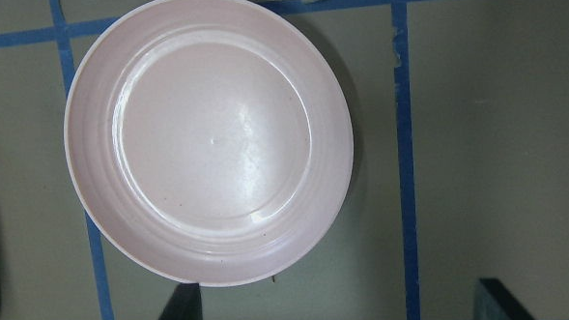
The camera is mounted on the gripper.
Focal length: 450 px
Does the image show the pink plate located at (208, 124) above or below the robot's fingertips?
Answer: In the image, the pink plate located at (208, 124) is above the robot's fingertips.
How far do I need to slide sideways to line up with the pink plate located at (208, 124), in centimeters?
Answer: Looks like 8.0 cm left.
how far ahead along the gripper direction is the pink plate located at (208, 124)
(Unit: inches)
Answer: Approx. 6.6 in.
